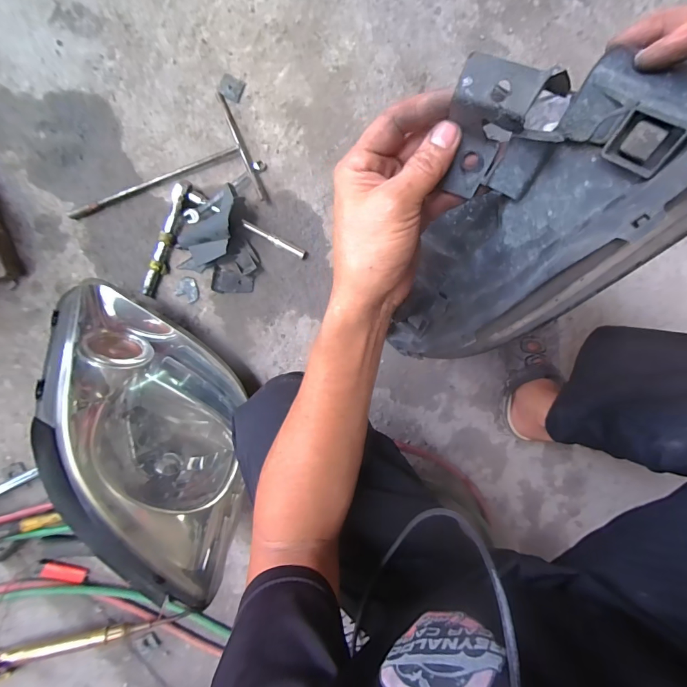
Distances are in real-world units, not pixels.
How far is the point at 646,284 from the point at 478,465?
0.46 m

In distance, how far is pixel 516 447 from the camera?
682 mm

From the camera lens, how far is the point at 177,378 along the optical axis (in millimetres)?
546

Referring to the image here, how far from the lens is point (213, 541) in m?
0.52

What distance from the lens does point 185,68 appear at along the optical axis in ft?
1.89

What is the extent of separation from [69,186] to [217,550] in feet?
1.97

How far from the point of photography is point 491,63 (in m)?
0.19

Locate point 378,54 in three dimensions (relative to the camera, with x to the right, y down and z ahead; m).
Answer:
(0.056, -0.470, 0.589)

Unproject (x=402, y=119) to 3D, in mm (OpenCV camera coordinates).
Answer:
(36, -138, 222)

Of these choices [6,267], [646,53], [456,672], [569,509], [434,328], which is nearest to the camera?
[646,53]

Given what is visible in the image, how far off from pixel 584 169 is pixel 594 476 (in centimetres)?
69.7

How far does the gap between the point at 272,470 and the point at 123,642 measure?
2.120ft

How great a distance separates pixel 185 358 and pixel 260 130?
0.39 meters

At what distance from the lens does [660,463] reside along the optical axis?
38.5cm

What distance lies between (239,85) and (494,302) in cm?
56.8

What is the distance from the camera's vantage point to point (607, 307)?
2.204 ft

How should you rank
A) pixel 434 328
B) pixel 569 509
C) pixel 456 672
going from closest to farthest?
pixel 456 672 < pixel 434 328 < pixel 569 509

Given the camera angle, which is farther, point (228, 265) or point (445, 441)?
point (445, 441)

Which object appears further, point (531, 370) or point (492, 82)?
point (531, 370)

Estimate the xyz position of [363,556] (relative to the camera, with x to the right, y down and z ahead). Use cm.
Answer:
(2.1, 22.3, 37.9)

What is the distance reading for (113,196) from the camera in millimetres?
569

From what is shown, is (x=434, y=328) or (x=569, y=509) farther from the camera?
(x=569, y=509)

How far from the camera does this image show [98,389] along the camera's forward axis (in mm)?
502
